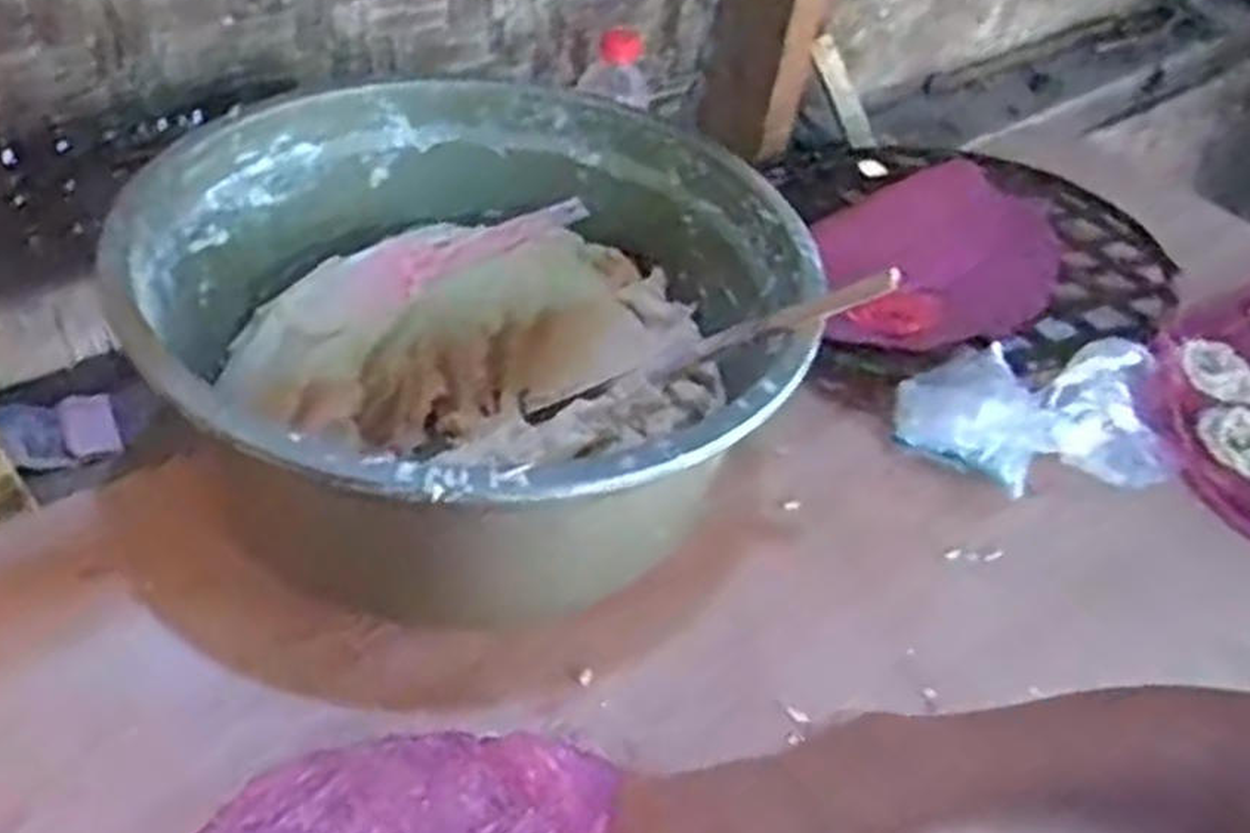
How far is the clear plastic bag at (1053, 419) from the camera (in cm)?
78.5
